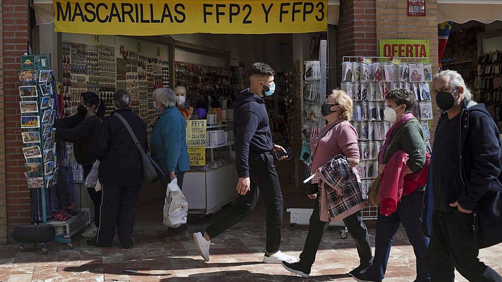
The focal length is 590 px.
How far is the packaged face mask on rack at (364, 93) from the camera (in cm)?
742.2
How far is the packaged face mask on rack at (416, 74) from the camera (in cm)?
749.2
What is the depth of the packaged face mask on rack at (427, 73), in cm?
758.2
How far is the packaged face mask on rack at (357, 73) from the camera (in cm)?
738.7
